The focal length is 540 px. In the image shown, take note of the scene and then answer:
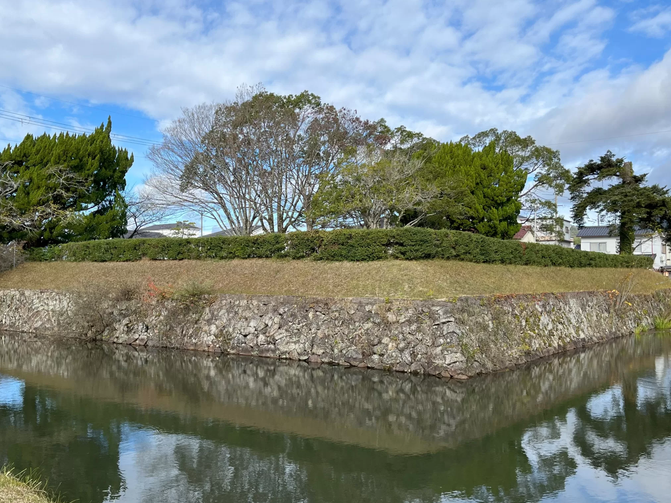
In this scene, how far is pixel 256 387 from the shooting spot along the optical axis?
11.2 m

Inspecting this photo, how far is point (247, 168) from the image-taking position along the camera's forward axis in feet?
85.2

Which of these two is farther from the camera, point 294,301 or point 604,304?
point 604,304

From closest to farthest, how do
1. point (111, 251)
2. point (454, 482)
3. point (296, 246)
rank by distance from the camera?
point (454, 482) < point (296, 246) < point (111, 251)

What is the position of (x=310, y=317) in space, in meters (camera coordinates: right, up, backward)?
(-0.67, -1.77, -14.45)

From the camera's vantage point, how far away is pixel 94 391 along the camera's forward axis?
10624 millimetres

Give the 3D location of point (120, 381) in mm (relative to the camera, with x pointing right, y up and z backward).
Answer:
(-4712, -2848, -11599)

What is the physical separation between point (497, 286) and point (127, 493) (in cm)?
1270

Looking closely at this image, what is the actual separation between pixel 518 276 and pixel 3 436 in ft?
50.5

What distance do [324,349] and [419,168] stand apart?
44.9 ft

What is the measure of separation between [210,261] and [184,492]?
15.2 meters

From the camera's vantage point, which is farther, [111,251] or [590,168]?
[590,168]

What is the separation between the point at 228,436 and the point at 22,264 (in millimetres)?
22685

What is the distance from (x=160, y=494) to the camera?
223 inches

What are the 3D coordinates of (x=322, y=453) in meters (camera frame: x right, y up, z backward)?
(-0.18, -2.70, -7.19)

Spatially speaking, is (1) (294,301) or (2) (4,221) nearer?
(1) (294,301)

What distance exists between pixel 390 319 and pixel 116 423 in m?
6.89

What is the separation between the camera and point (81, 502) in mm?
5415

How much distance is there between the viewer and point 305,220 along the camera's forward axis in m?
26.4

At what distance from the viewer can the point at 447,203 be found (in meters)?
26.2

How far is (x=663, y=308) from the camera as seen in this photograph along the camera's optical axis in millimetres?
24334

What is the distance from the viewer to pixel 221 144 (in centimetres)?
2583

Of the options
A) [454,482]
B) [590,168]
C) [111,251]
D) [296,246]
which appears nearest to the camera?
[454,482]
